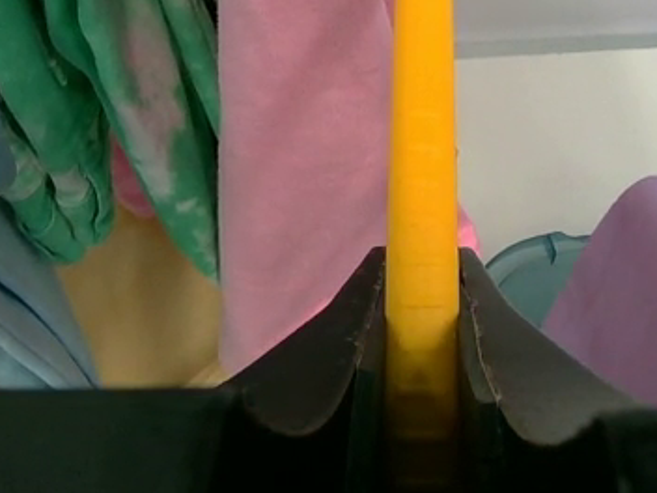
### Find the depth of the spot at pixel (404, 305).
103 mm

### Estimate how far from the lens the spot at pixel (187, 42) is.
258 mm

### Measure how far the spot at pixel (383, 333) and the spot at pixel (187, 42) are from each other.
184 mm

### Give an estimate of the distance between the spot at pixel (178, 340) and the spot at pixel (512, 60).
400 mm

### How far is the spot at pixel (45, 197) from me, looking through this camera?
320 mm

